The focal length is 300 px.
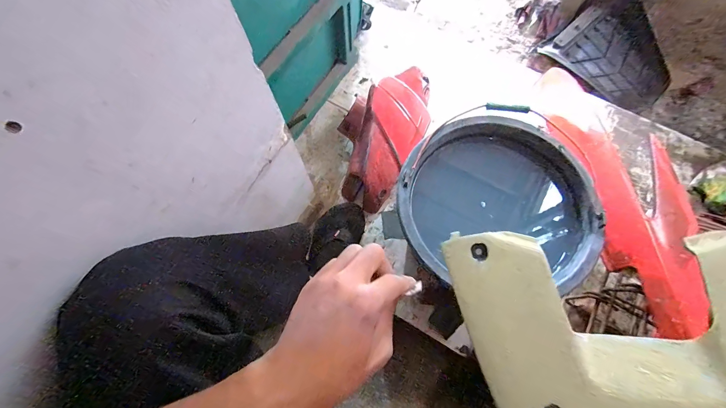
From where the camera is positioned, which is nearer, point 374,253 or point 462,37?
point 374,253

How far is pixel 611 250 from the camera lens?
1.633 feet

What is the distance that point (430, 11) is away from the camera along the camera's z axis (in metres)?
1.07

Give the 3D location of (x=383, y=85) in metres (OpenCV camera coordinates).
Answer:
(0.042, -0.249, 0.637)

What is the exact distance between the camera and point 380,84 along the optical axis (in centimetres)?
63.5

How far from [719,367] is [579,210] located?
38.1 cm

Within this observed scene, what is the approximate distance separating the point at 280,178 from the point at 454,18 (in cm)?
94.2

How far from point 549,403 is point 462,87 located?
833 mm

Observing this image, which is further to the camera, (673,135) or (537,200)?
(673,135)

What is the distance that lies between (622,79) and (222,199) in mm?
1096

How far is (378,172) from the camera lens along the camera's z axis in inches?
26.44

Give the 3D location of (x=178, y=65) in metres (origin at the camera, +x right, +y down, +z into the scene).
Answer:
(-0.144, -0.109, 0.239)

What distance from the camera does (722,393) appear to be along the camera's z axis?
0.506ft

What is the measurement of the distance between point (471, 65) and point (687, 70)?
0.61m

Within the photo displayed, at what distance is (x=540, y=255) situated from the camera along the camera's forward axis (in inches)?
8.16

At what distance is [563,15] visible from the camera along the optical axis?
0.91 metres

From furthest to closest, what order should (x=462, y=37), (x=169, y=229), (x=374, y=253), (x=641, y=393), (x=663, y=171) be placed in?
(x=462, y=37), (x=663, y=171), (x=169, y=229), (x=374, y=253), (x=641, y=393)

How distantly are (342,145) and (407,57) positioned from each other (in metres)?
0.34

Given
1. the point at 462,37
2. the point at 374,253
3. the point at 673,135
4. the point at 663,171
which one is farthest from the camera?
the point at 462,37

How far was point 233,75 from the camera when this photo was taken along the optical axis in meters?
0.29

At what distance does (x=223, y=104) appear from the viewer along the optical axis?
301 mm

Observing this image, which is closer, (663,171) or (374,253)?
(374,253)

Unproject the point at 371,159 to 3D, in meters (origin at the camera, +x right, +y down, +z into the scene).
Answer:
(0.017, -0.096, 0.654)
